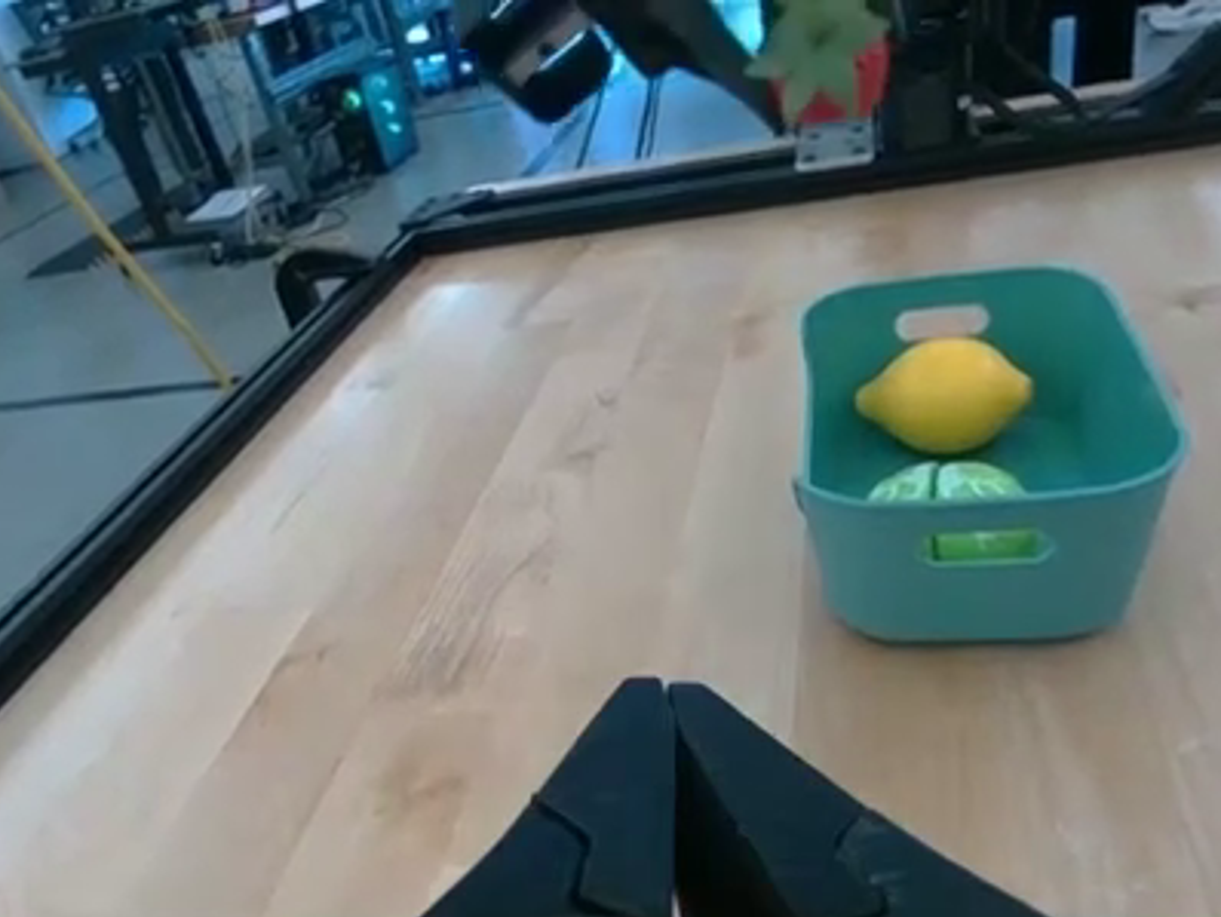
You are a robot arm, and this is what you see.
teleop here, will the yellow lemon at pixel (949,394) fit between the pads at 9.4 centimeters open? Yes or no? Yes
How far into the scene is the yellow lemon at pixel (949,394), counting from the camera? 35.0 centimeters
